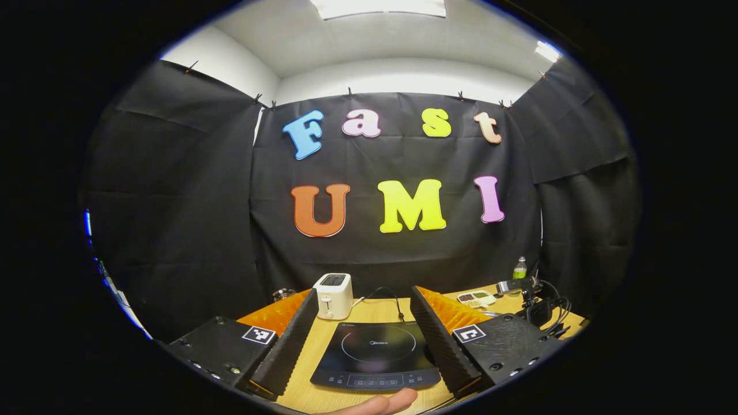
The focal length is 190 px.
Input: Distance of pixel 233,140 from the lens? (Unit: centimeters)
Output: About 76.2 centimeters.
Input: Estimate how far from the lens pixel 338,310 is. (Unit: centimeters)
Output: About 55.7 centimeters.
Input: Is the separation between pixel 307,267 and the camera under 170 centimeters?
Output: Yes.
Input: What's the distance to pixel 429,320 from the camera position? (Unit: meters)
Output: About 0.094 meters.
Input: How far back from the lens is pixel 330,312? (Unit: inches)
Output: About 21.8 inches.
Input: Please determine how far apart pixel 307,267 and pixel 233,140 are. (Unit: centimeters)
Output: About 89.8 centimeters.
